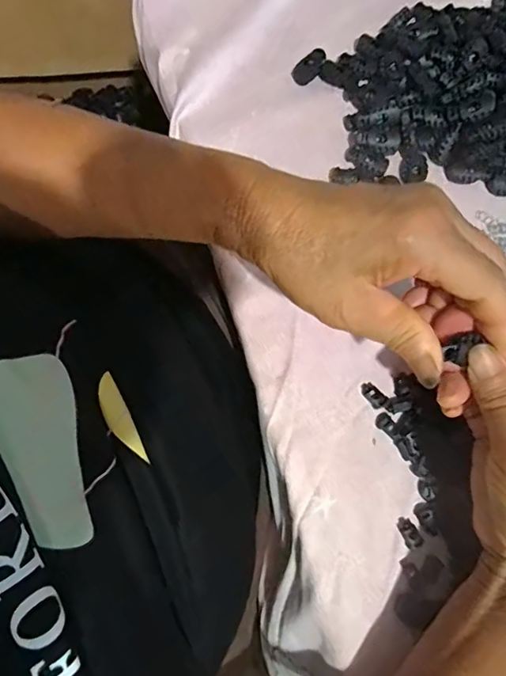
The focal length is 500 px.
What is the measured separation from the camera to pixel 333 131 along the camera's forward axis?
14.22 inches

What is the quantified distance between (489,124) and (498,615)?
29.0 centimetres

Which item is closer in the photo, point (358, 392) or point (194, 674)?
point (194, 674)

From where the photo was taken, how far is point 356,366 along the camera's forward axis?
12.86 inches

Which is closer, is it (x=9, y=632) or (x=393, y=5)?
(x=9, y=632)

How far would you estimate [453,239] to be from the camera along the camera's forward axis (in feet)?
0.704

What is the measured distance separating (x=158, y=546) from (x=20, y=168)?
0.651 feet

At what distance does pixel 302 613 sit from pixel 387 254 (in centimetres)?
23.0

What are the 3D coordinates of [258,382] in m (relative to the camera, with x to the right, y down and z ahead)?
(0.004, 0.029, 0.322)

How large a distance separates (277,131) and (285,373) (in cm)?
17.4

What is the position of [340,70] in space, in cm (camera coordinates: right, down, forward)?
(6.3, -19.2, 36.2)

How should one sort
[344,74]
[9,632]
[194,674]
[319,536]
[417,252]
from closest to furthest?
[9,632] → [417,252] → [194,674] → [319,536] → [344,74]

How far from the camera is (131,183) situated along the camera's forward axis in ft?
0.835

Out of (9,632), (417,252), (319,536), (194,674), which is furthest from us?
(319,536)

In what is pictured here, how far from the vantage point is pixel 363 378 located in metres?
0.325

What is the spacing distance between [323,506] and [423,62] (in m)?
0.309

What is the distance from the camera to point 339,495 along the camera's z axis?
0.309 m

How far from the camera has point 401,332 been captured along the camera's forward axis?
0.241 m

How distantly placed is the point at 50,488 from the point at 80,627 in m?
0.051

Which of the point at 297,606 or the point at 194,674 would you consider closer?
the point at 194,674

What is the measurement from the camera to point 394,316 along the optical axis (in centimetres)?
23.9

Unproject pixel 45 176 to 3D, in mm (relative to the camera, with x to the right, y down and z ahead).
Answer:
(-106, -82, 256)

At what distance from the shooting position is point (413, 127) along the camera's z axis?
34.3 cm
